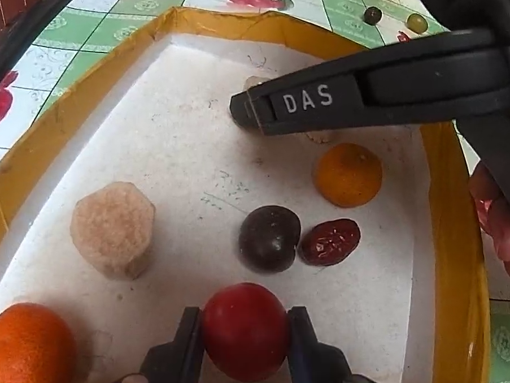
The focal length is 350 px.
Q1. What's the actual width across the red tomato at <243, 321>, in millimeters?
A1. It's about 27 mm across.

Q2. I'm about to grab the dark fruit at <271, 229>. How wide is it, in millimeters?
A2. Something like 24 mm.

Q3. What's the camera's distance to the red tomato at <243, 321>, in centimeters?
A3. Roughly 10.2 cm from the viewpoint.

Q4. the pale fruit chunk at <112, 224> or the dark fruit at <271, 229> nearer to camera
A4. The pale fruit chunk sits closer.

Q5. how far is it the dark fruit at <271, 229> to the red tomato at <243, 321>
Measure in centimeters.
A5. Just about 4.6 cm.

